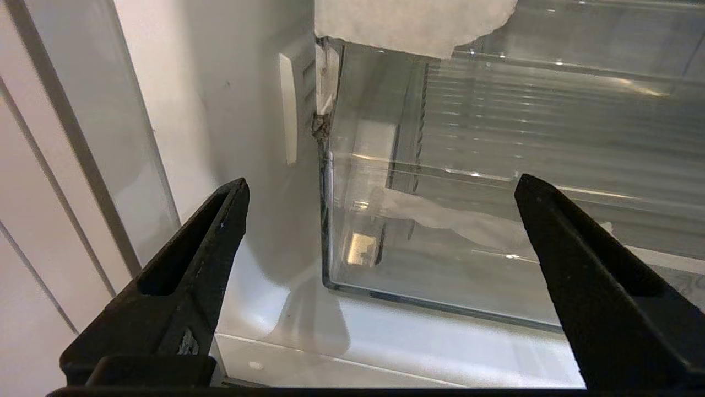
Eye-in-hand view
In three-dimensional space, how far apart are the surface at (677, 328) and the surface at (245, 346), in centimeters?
It comes to 17.1 cm.
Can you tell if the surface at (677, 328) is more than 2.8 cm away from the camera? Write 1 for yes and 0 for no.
1
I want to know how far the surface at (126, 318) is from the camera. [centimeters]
6.6 cm or so.
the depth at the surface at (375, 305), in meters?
0.189 m or so.
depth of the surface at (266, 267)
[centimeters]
Estimated at 18.2 cm.
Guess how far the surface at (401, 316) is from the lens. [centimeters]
18.5 cm.
